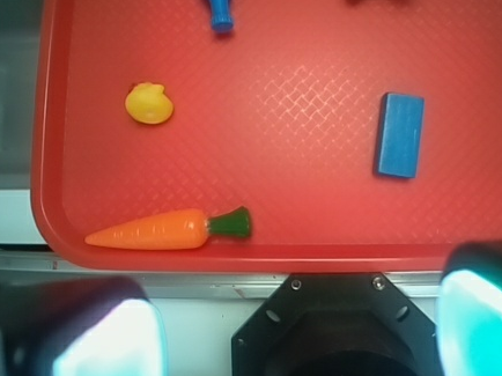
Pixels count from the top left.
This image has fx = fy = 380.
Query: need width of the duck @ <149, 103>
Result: 0.034 meters.
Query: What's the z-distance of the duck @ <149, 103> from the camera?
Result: 0.275 meters.
